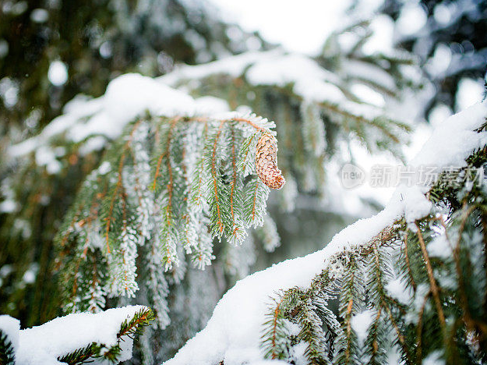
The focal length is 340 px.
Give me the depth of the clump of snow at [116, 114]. 0.578 m
